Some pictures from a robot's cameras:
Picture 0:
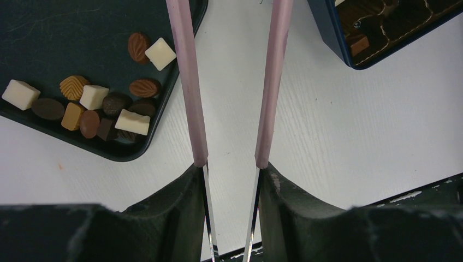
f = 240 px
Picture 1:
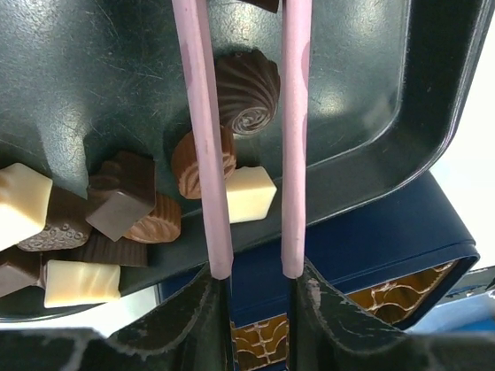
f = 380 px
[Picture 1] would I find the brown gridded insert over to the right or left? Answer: right
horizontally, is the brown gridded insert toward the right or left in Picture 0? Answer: right
